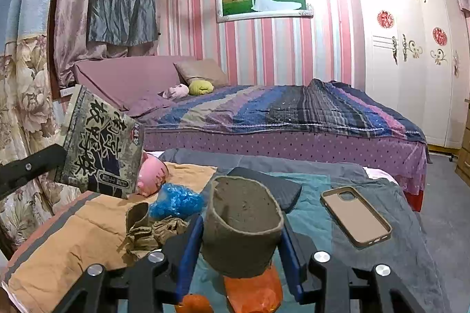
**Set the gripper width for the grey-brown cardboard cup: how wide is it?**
0.038 m.

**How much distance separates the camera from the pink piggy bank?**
0.416 m.

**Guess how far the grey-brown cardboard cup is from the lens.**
0.113 m.

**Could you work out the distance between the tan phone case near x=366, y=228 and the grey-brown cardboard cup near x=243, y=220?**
0.269 m.

